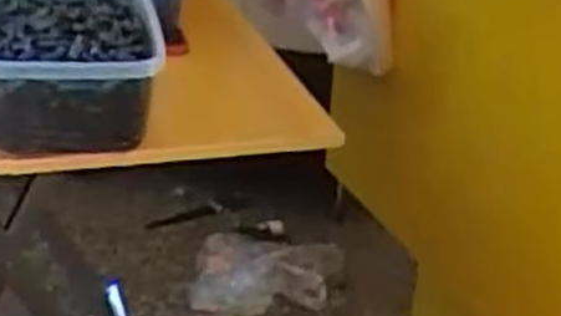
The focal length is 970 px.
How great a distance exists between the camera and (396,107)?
4.499 ft

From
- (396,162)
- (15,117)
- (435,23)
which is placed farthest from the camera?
(396,162)

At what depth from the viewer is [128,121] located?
0.80 meters

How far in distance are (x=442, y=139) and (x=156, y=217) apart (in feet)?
1.82

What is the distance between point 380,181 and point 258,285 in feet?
0.82

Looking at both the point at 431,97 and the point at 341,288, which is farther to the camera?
the point at 341,288

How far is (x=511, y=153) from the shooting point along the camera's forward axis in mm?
1353

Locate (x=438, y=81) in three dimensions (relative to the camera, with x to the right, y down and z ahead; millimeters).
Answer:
(212, -103, 1290)

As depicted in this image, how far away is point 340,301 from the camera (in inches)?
61.05

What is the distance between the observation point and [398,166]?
1454 millimetres

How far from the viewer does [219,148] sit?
33.93 inches

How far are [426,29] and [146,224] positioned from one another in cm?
69.6

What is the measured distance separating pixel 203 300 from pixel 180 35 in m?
0.50

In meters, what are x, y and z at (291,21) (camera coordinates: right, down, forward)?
(0.014, -0.165, 1.167)

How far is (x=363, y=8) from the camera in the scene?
1058 mm

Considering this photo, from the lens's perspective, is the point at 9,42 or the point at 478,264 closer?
the point at 9,42

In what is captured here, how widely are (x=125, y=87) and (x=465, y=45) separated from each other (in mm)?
582

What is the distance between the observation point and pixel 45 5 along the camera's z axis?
0.91 m

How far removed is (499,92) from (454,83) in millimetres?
60

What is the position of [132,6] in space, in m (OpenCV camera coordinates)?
(-0.138, -0.141, 0.900)

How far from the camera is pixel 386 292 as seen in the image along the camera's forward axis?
1535 millimetres

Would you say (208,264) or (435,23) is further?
(208,264)

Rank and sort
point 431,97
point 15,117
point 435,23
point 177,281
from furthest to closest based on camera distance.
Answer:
1. point 177,281
2. point 431,97
3. point 435,23
4. point 15,117
